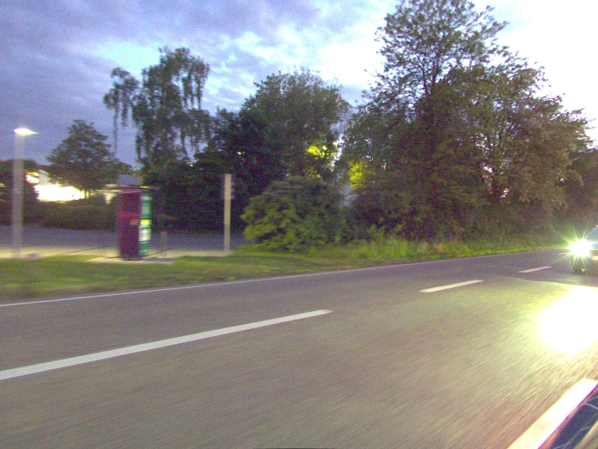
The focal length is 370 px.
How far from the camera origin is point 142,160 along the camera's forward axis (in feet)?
93.6

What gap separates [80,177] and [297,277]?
126 ft

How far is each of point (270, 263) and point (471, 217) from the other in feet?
63.6

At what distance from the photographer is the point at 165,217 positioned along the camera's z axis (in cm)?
2837

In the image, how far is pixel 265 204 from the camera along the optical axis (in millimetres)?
17061

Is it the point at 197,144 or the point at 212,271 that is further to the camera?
the point at 197,144

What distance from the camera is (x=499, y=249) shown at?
889 inches

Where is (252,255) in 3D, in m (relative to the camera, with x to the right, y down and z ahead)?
(-1.81, 1.17, 14.38)

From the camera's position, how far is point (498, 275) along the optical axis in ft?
36.7

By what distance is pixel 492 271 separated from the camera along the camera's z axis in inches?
474

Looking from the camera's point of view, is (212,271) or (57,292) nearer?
(57,292)

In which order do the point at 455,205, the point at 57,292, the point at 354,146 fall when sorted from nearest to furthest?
the point at 57,292 → the point at 455,205 → the point at 354,146

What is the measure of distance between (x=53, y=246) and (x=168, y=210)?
1201 centimetres

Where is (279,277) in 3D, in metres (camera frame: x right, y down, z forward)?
(-0.53, 1.39, 10.14)

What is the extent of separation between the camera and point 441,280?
1004cm

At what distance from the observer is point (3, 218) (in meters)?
28.3

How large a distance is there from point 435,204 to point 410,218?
552 centimetres

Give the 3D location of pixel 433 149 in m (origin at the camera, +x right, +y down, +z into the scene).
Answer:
(9.18, -4.92, 25.22)

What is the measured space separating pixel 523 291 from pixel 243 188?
2256 cm

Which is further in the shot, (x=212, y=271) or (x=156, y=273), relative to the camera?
(x=212, y=271)

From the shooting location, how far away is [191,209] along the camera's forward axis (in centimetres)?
2871

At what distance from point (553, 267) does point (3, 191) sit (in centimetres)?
3534

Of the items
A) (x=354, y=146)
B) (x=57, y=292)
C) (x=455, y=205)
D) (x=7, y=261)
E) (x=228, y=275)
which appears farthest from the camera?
(x=354, y=146)
